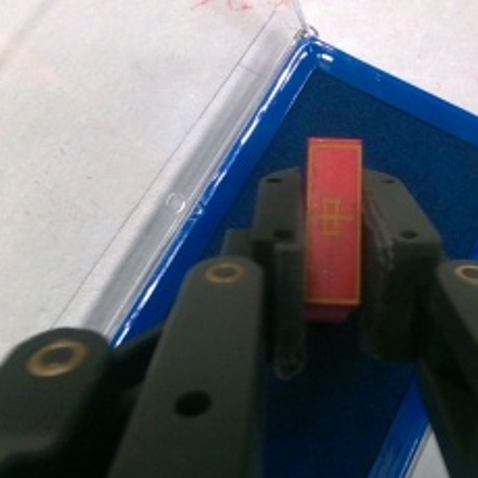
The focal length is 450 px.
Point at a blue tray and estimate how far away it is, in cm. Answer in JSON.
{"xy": [466, 177], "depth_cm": 13.2}
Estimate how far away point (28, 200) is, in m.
0.14
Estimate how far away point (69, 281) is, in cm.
13.8
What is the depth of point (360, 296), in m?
0.10
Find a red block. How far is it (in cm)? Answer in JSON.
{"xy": [333, 235], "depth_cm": 10.0}
